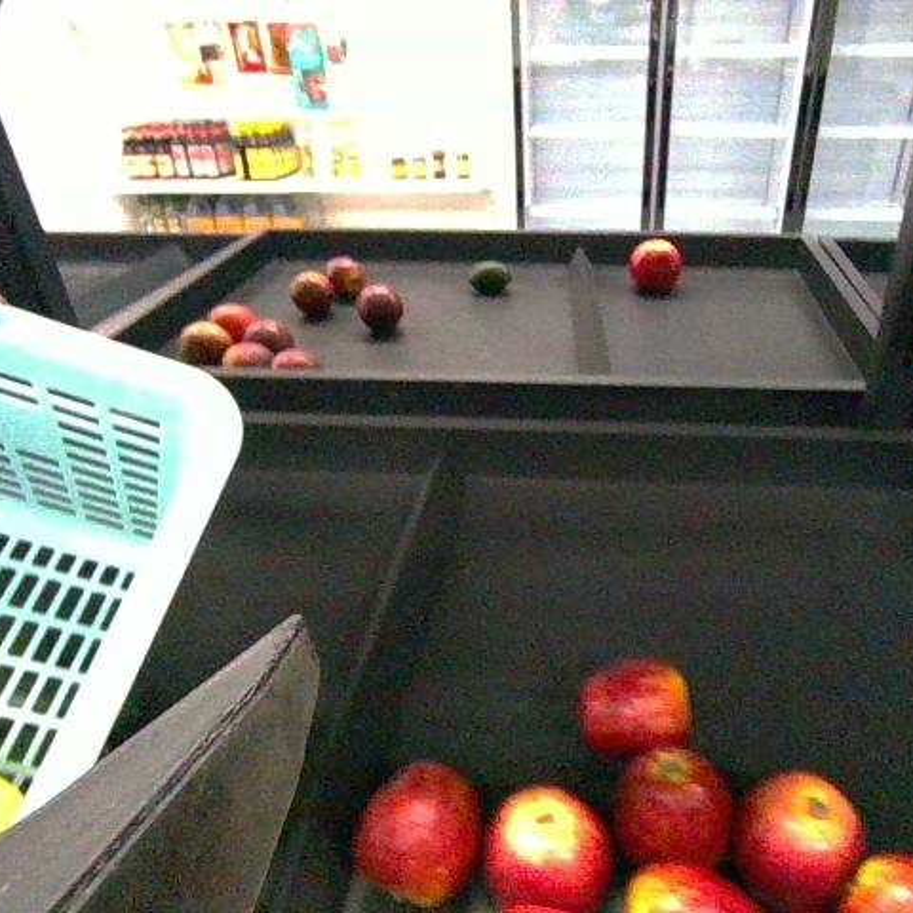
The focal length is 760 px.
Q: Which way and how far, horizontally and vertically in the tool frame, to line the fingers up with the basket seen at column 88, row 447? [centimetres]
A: 26.4 cm to the left; 13.0 cm down
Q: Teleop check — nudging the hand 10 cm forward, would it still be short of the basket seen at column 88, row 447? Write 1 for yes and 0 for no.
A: 1
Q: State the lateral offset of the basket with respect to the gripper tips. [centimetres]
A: 26.4 cm to the left
